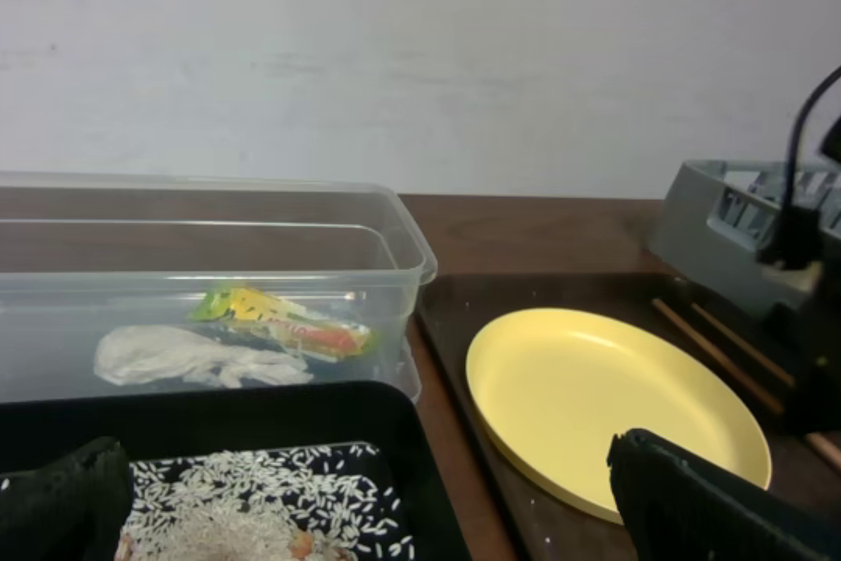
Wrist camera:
For alignment with the round yellow-green plate @ (575, 379), the direction of travel is right.
For the fingertips to be even with the round yellow-green plate @ (575, 379), the arm must advance 22.2 cm.
